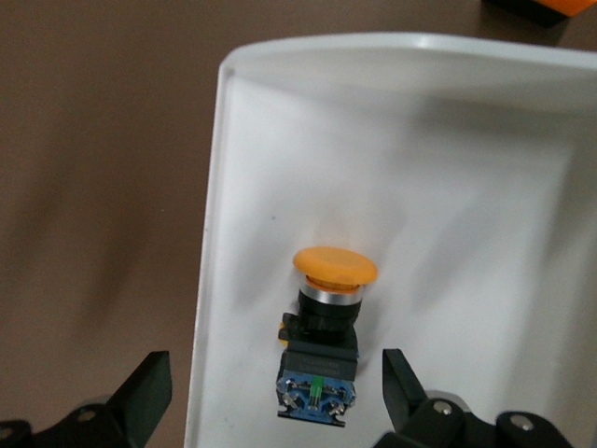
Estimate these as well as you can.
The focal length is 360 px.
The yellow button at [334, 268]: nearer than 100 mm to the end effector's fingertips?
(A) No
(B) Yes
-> (B) Yes
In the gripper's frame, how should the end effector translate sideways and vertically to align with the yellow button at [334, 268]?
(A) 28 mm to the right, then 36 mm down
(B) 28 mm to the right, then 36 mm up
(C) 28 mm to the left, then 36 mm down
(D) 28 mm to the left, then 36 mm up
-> (B) 28 mm to the right, then 36 mm up
